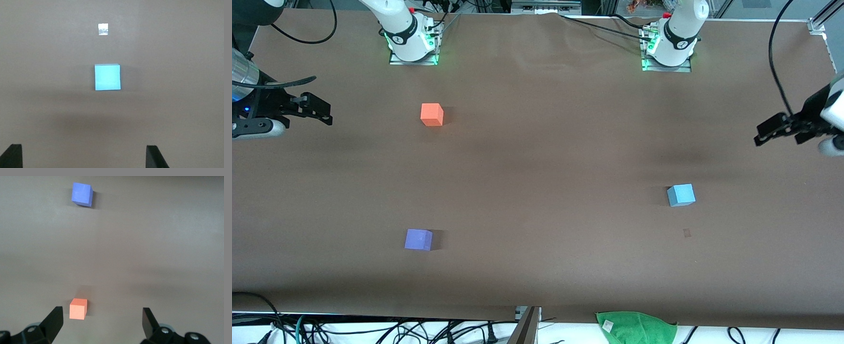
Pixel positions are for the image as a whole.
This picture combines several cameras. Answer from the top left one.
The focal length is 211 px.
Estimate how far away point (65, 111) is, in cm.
57.7
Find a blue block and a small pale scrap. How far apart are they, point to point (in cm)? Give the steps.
Blue block: pixel (107, 77), depth: about 51.8 cm
Small pale scrap: pixel (104, 29), depth: about 56.2 cm
Gap in the image plane: about 12.8 cm
Depth gap = 56.2 - 51.8 = 4.4 cm
Distance = sqrt(gap in the image plane^2 + depth gap^2) = sqrt(12.8^2 + 4.4^2) = 13.5 cm
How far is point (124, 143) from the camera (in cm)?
58.8
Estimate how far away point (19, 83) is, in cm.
56.8
